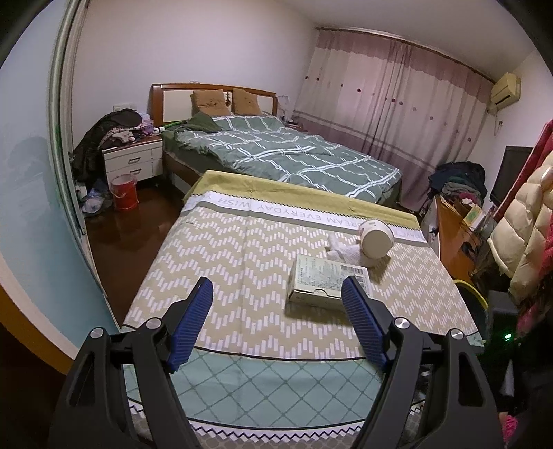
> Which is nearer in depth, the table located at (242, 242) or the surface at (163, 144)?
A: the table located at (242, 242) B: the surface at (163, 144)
A
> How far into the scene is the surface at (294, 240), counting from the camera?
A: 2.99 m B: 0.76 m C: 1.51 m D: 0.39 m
D
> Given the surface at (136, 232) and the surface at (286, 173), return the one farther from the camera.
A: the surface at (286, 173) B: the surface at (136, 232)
B
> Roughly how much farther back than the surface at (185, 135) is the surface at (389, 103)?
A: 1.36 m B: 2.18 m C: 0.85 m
C
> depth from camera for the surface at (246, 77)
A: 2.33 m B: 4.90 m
A
